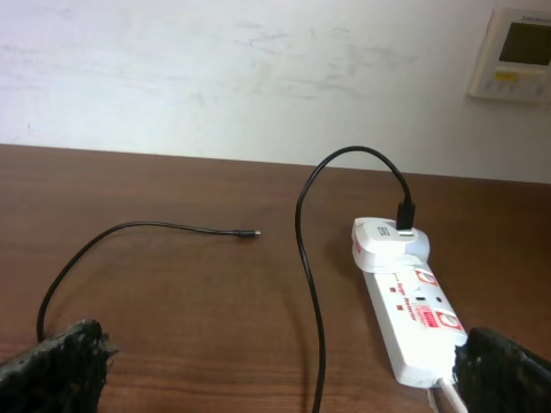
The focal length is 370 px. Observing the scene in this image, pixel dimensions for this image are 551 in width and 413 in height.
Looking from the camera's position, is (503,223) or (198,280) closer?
(198,280)

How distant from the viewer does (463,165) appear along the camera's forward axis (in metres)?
0.648

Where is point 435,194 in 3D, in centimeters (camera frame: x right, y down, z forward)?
(25.6, -1.9, 58.6)

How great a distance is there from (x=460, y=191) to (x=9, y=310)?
611 mm

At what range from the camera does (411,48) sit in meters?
0.547

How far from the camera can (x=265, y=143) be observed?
2.035 feet

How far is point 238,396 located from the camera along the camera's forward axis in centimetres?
26.6

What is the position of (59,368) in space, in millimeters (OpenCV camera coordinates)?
(-44, 33, 77)

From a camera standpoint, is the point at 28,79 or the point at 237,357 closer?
the point at 237,357

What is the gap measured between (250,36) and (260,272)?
0.349 m

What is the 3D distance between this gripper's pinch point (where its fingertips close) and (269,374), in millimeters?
210

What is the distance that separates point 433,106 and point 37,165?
61.6 centimetres

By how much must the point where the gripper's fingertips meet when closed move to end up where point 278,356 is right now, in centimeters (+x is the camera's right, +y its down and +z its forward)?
(0.0, 8.5, 20.3)

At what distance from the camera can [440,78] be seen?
0.570 meters

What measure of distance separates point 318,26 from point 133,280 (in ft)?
1.380

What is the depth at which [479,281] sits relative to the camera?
1.312ft

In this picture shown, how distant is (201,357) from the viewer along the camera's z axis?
29.1 cm

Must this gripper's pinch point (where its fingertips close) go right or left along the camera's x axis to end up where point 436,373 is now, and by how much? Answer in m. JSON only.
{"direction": "right", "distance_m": 0.117}

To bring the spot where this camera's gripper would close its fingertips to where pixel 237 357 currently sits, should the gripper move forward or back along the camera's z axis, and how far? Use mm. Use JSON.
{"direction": "forward", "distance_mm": 199}

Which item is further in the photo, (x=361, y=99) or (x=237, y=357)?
(x=361, y=99)

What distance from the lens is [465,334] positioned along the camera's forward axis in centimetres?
30.6

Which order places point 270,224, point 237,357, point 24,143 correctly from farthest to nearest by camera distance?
point 24,143 → point 270,224 → point 237,357

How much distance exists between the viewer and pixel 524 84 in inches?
22.18

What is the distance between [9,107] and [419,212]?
63.9 centimetres

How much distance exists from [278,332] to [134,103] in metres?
0.435

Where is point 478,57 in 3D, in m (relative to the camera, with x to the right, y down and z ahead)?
(0.309, -0.227, 0.554)

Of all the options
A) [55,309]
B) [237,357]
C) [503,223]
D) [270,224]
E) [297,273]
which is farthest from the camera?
[503,223]
